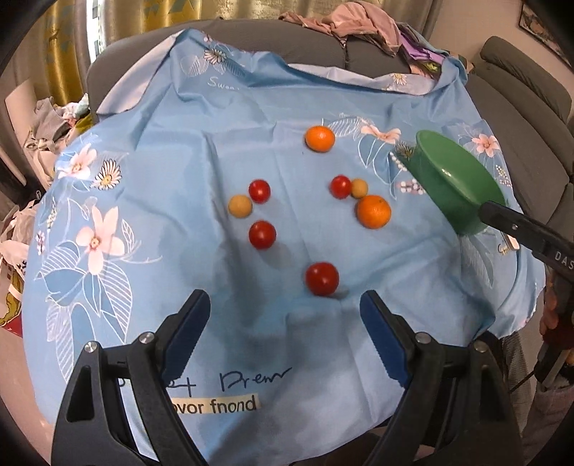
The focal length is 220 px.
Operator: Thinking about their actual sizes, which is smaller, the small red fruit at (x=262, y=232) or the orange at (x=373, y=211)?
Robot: The small red fruit
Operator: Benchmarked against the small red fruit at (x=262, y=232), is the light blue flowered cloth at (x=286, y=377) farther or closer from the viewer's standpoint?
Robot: Closer
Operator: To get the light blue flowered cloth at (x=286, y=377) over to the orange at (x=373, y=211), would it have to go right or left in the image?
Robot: Right
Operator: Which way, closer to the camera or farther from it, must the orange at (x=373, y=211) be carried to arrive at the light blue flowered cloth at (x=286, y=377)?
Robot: Closer
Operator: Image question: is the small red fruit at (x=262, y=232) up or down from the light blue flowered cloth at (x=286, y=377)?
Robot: Up
